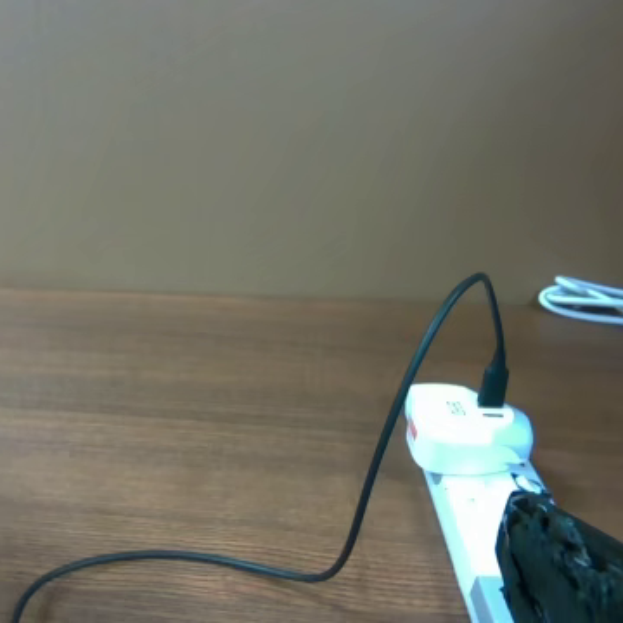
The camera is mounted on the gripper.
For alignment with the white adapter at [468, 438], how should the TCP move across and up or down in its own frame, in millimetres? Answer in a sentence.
In the gripper's own frame, pointing the fingers straight at the white adapter at [468, 438] calls for a shift of 139 millimetres to the right and 135 millimetres down.
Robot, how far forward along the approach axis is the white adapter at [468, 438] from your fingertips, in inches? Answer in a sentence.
The approach depth from the fingertips to the white adapter at [468, 438] is about 7.8 inches.
